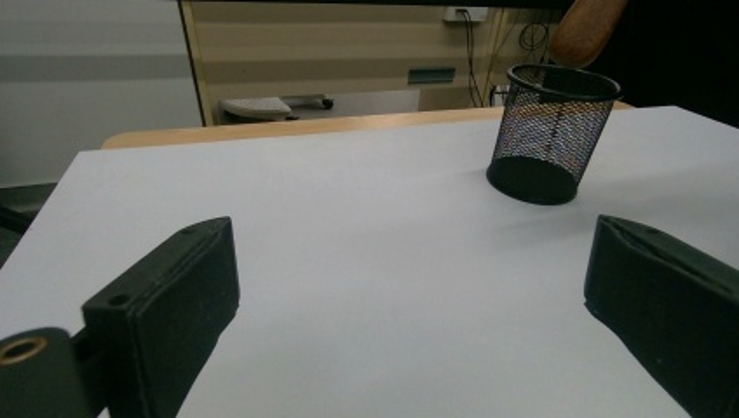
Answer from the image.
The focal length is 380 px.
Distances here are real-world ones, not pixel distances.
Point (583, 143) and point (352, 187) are 192 millimetres apart.
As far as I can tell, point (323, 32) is 1334 millimetres from the camera.
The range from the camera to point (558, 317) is 225 millimetres.
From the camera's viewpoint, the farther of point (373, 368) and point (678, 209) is point (678, 209).
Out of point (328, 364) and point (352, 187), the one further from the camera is point (352, 187).
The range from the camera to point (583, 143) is 301 millimetres.
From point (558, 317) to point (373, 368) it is 117 millimetres.
